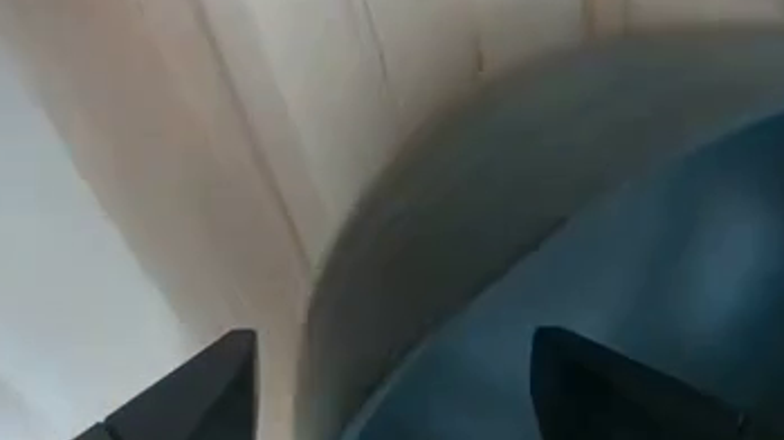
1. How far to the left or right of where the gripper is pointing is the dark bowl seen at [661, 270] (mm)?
right by 77 mm
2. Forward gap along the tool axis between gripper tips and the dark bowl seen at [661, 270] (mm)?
approx. 78 mm
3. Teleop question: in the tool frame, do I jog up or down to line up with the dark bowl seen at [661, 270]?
down
